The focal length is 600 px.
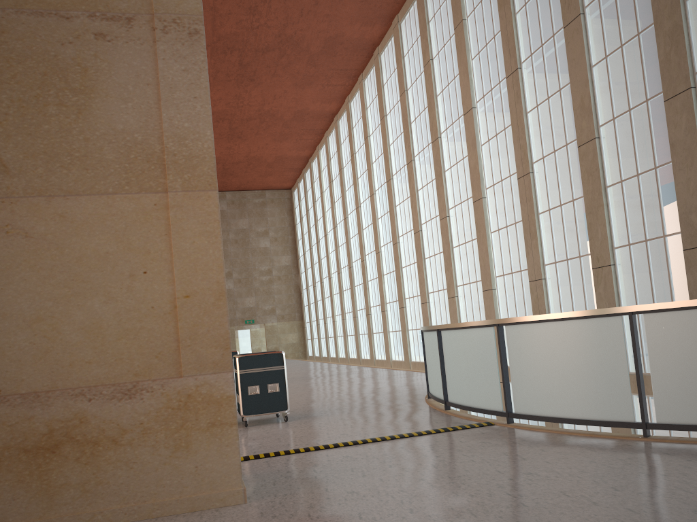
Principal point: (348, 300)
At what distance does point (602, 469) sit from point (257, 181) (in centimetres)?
5451

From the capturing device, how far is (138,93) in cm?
676

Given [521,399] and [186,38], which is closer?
[186,38]

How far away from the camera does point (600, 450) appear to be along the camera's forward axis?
24.8 ft

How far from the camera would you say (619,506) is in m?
5.33

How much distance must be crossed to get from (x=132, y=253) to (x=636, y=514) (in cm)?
554

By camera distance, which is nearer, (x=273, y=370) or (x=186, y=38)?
(x=186, y=38)

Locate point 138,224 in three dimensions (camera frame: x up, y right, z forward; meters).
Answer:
(0.84, -2.32, 6.65)

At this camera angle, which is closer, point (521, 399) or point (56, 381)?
point (56, 381)

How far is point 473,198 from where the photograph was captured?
77.2 ft

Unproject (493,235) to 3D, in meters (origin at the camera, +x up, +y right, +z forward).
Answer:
(2.44, 5.42, 22.57)

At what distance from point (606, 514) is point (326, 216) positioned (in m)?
44.4

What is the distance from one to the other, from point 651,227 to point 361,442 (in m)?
9.89

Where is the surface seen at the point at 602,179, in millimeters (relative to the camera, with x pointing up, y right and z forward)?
(3276, 6873, 16328)

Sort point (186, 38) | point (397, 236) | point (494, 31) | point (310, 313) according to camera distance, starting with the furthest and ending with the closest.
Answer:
point (310, 313)
point (397, 236)
point (494, 31)
point (186, 38)

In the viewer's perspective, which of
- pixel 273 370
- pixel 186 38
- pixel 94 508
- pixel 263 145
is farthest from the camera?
pixel 263 145

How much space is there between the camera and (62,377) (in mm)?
6336

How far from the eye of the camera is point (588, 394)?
858cm

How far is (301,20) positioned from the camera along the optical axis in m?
29.6

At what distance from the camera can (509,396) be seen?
1000cm

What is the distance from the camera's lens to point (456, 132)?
978 inches

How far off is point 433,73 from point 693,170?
50.5 ft

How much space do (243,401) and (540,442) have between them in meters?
6.57
